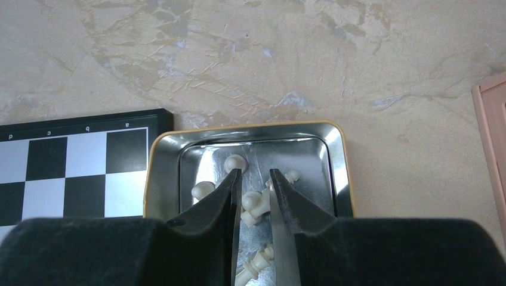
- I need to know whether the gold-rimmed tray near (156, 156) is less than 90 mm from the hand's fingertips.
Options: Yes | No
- Yes
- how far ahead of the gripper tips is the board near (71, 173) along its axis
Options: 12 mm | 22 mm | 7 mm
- 22 mm
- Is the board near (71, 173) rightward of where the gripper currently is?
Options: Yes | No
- No
